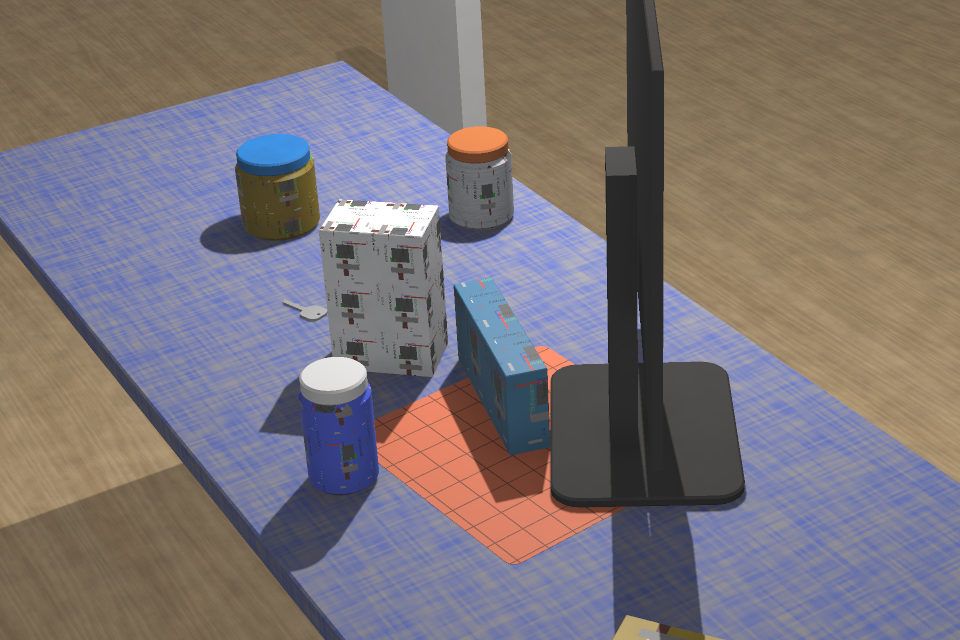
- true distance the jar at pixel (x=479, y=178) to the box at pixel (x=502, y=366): 0.42 m.
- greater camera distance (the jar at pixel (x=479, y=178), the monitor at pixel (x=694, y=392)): The jar.
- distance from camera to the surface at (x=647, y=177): 1.28 m.
